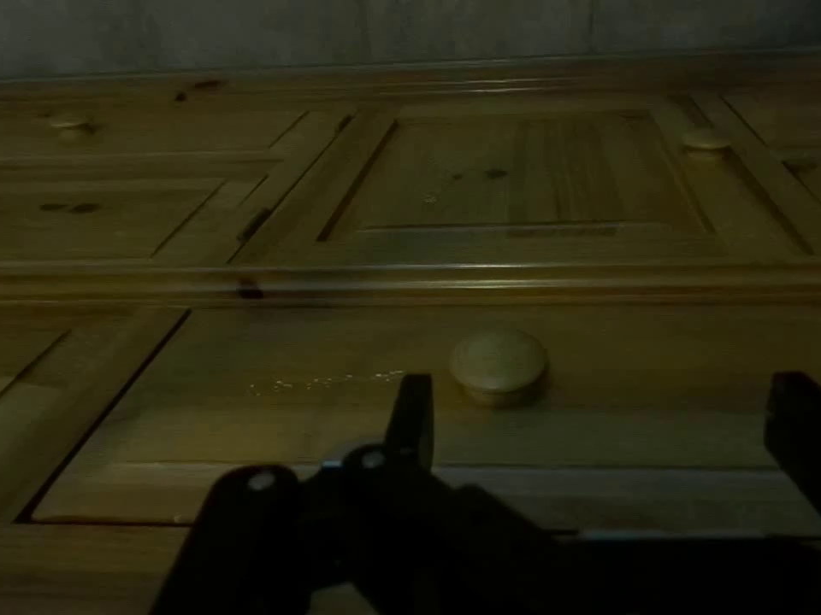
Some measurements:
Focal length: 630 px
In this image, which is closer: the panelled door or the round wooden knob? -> The round wooden knob.
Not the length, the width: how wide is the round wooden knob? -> 4.6 cm.
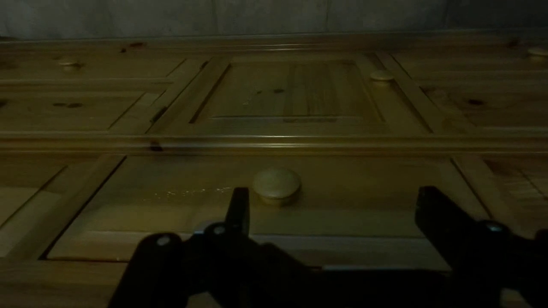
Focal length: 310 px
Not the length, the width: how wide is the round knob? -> 4.7 cm.
